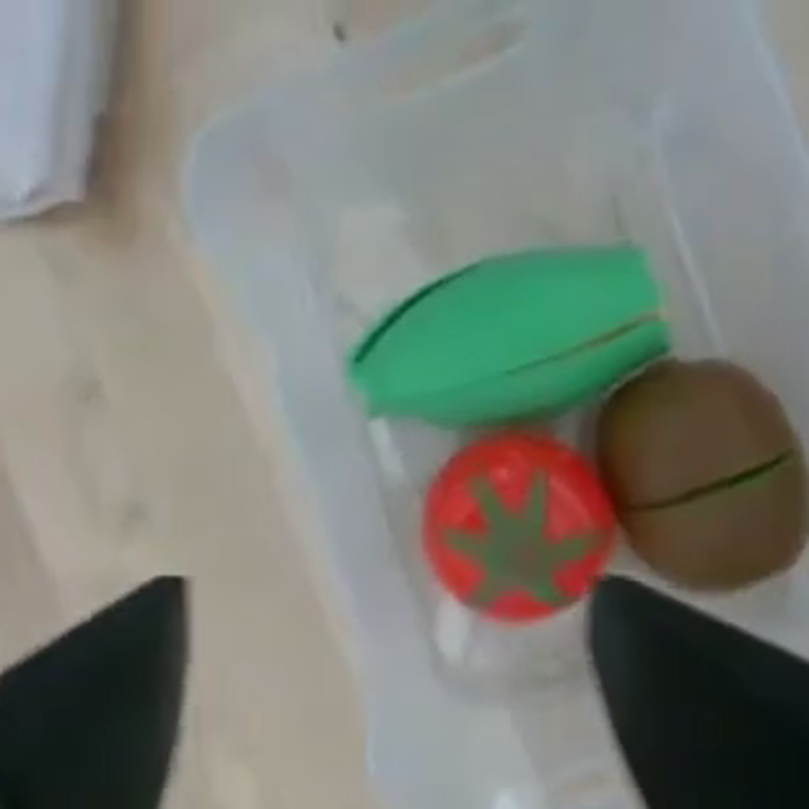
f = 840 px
<question>With the gripper opened to 7 centimeters, will the kiwi at 696,439 fit between the fingers? Write 1 for yes and 0 for no.</question>
<answer>1</answer>
<question>From this photo, how wide is the small red tomato-like ball at 517,509 in cm?</question>
<answer>5.0</answer>
